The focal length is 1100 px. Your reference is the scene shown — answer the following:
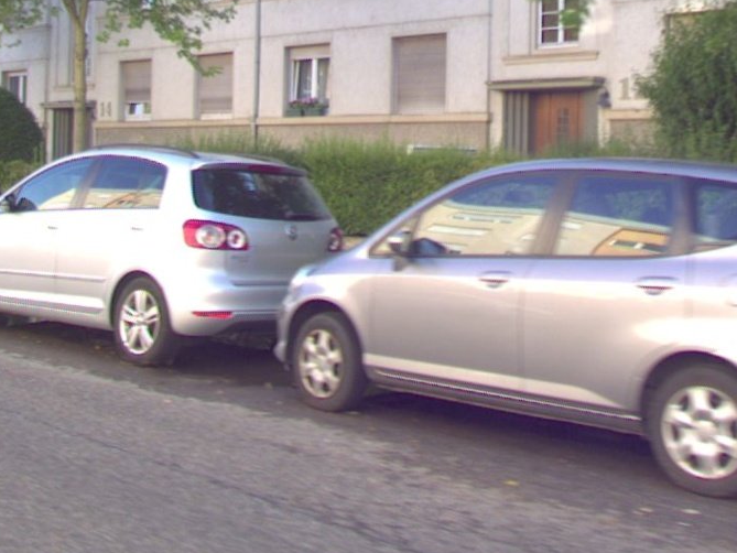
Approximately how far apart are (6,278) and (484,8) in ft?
48.4

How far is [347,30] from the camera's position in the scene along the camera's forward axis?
24.8 meters

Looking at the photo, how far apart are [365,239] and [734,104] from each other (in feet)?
25.9

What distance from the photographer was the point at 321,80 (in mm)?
26338

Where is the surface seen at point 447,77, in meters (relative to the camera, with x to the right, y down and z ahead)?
(1.67, -4.04, 22.72)

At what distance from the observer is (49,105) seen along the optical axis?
110 feet

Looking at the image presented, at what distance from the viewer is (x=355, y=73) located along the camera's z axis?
24693 millimetres

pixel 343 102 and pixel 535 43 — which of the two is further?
pixel 343 102

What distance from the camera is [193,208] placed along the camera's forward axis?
25.6ft

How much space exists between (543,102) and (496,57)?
1.33 meters

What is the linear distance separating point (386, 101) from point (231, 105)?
17.8ft

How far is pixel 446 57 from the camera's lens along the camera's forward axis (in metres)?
22.7

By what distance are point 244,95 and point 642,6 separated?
37.4 feet

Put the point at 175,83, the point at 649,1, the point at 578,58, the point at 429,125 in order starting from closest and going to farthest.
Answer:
the point at 649,1 < the point at 578,58 < the point at 429,125 < the point at 175,83

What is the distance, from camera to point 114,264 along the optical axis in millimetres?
8184

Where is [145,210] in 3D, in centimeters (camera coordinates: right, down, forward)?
(-160, -47, 802)

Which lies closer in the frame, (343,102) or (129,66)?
(343,102)

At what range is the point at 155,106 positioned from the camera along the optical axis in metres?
30.0

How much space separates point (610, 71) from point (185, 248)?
14.1m

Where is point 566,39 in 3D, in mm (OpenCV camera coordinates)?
(3927, -4536, 21170)

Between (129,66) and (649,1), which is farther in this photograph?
(129,66)

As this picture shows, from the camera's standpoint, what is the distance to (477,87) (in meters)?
22.2

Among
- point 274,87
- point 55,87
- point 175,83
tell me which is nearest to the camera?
point 274,87
